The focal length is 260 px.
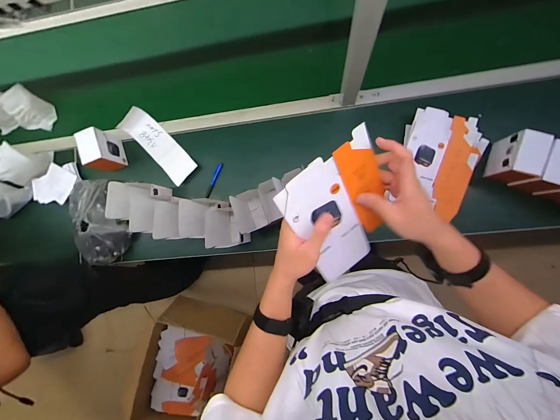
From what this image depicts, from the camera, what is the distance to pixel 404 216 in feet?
1.234

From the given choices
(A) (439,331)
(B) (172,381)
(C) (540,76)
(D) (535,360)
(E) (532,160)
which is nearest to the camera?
(D) (535,360)

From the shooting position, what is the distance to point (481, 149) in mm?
675

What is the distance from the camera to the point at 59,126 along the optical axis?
101.6cm

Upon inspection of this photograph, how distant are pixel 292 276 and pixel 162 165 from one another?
64.6 centimetres

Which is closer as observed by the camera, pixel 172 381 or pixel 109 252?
pixel 109 252

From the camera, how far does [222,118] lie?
83.2cm

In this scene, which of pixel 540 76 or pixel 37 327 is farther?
pixel 37 327

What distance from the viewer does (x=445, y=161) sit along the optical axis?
0.666 m

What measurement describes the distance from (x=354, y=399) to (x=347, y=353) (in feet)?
0.269

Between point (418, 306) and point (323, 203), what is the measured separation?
0.689 ft

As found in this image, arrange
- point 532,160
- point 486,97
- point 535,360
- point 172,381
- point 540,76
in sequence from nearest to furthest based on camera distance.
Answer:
point 535,360 < point 532,160 < point 540,76 < point 486,97 < point 172,381

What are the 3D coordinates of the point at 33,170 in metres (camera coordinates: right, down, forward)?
(-0.819, -0.132, 0.873)

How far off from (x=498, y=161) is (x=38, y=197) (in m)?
1.357

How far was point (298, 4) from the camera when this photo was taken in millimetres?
892

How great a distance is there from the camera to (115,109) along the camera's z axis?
1.050 m

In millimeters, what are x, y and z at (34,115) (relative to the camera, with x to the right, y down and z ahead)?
(-796, -306, 852)

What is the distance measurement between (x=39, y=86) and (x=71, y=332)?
4.536 ft

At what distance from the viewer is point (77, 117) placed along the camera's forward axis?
1009mm

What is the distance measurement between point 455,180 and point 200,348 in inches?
50.92

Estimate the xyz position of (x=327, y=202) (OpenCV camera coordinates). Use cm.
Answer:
(6.7, -1.1, 37.6)

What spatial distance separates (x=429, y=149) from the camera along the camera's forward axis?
2.258 ft

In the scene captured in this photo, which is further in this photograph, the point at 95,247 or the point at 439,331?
the point at 95,247
